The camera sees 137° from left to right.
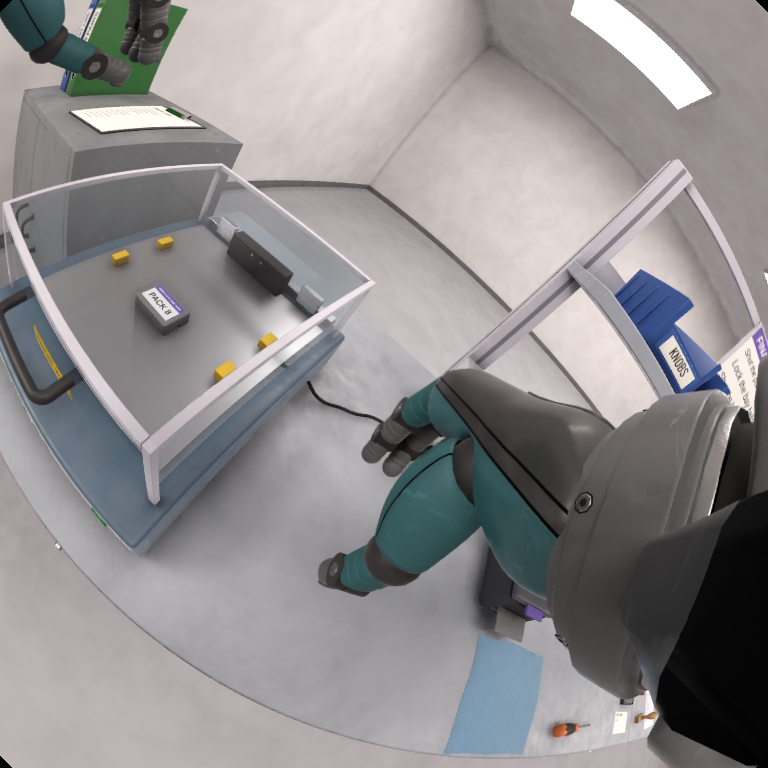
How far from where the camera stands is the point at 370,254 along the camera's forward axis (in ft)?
9.507

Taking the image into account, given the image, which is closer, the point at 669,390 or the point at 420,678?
the point at 669,390

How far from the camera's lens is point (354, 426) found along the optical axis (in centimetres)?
52.6

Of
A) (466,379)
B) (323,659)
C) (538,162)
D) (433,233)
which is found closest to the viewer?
(466,379)

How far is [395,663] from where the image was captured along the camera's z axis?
0.310 metres

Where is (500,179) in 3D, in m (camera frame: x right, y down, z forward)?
(1.690, -2.967, 3.811)

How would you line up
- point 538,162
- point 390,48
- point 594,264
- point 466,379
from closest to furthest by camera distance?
point 466,379
point 594,264
point 390,48
point 538,162

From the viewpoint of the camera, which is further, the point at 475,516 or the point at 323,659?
the point at 323,659

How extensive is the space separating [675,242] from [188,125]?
18.981ft

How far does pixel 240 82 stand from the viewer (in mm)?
1285

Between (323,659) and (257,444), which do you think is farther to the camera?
(257,444)

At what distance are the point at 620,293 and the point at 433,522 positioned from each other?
49.1cm

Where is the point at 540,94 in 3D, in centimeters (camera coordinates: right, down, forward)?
(222.1, -410.8, 285.9)

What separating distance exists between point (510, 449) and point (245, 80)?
2531mm

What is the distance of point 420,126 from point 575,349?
431.9cm

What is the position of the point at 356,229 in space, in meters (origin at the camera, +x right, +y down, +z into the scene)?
(-0.289, -1.622, 3.110)

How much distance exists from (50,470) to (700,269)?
21.007ft

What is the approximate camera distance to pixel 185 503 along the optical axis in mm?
273

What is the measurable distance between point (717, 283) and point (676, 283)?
770 millimetres

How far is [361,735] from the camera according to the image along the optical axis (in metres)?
0.218

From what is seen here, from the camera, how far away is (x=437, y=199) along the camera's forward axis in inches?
169.14

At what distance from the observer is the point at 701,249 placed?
9.019ft

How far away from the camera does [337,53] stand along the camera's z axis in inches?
62.19
